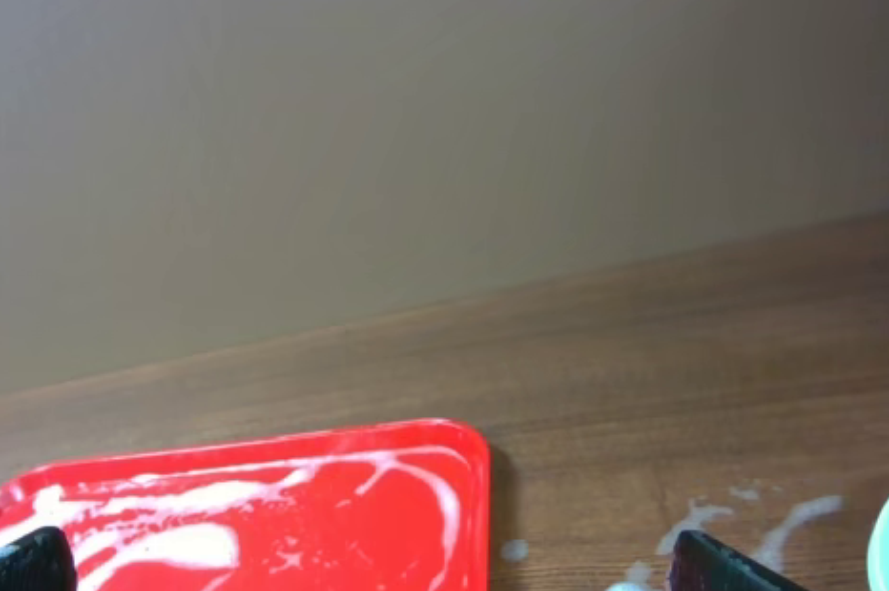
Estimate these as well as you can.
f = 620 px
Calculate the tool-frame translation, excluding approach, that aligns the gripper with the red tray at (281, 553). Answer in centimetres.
5.4 centimetres left, 20.3 centimetres down
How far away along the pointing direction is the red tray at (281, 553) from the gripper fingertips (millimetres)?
~208 millimetres
